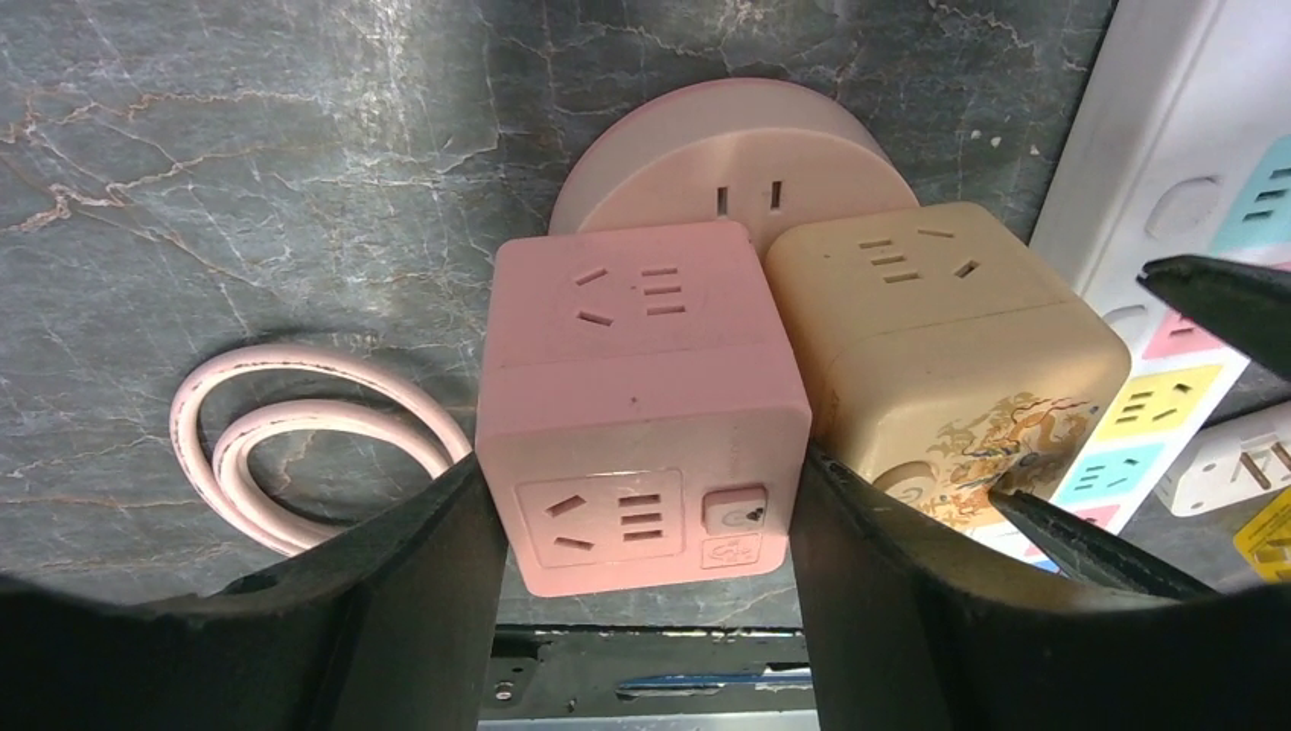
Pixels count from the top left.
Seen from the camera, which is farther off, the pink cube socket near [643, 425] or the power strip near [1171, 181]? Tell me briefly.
The power strip, by depth.
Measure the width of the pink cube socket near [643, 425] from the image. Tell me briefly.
5.5 centimetres or so.
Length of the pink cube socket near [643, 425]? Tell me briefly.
Roughly 7.7 centimetres.
